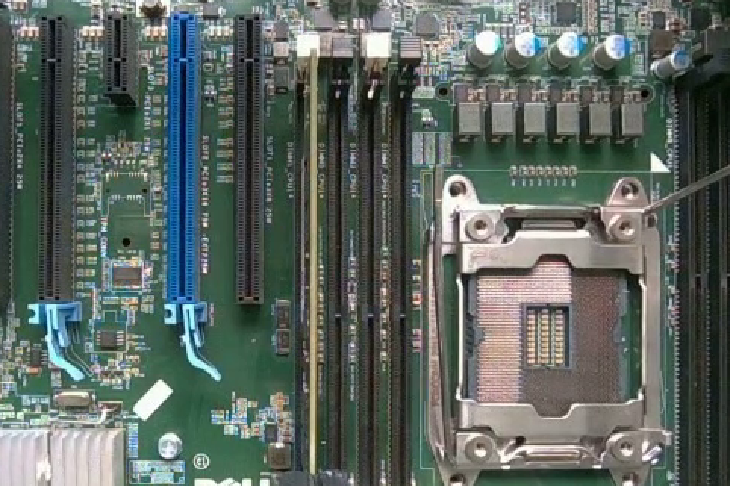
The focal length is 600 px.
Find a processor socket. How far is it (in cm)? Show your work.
Position in the image: (544, 348)
Edge pixels: (547, 207), (550, 469)
Size in the image = √((550 - 547)² + (469 - 207)²) = 262 px
Real size ≈ 8.4 cm
Depth = focal length × real size / size in the image = 600 × 8.4 / 262 = 19.2 cm
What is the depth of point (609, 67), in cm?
19.3
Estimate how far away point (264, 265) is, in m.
0.194
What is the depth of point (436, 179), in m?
0.191
